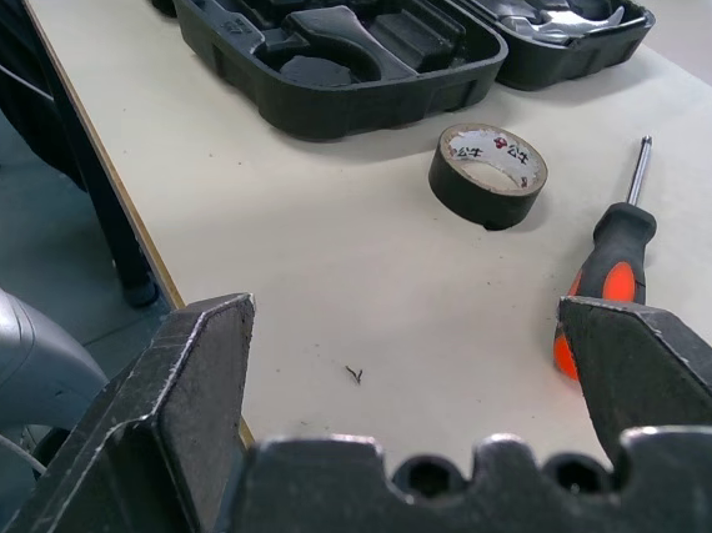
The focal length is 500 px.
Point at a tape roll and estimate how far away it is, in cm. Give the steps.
Pixel: (482, 157)
Edges: (436, 150), (535, 199)
Apparent size = sqrt((535 - 436)^2 + (199 - 150)^2) = 110 px
True size: about 4.8 cm
Distance = focal length * true size / apparent size = 500 * 4.8 / 110 = 21.8 cm
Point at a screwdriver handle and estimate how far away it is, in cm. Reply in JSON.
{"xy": [612, 272], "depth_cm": 18.3}
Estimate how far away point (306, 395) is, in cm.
15.1
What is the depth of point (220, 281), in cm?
17.4
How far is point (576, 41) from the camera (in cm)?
28.8
